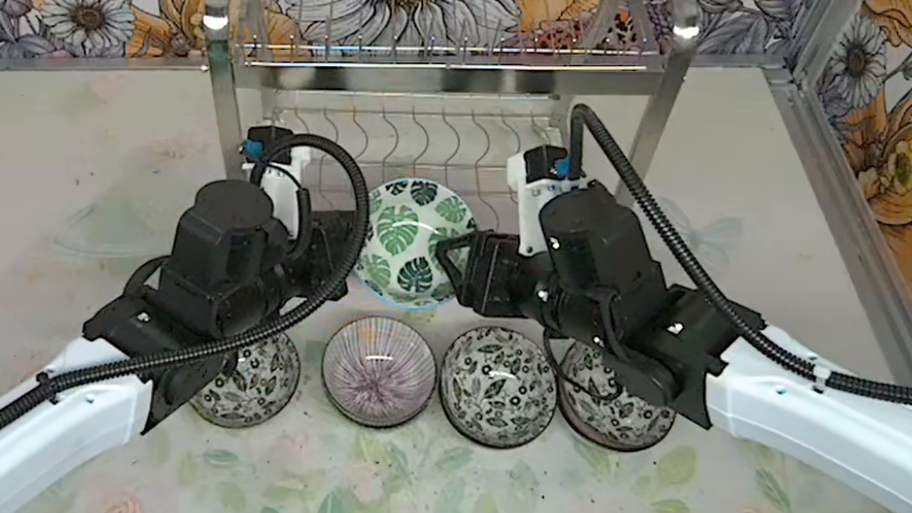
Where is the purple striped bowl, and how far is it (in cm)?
(378, 371), 91.3 cm
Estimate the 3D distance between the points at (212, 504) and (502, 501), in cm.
28.2
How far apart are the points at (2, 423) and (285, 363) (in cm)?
42.9
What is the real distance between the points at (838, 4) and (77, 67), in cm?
104.7
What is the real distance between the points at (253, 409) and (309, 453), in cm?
7.2
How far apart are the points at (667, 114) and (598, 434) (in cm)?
33.0
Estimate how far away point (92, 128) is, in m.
1.156
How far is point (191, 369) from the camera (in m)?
0.596
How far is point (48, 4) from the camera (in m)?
1.184
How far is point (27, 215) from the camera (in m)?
1.060
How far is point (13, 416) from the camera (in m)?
0.510
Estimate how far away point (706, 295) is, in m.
0.547
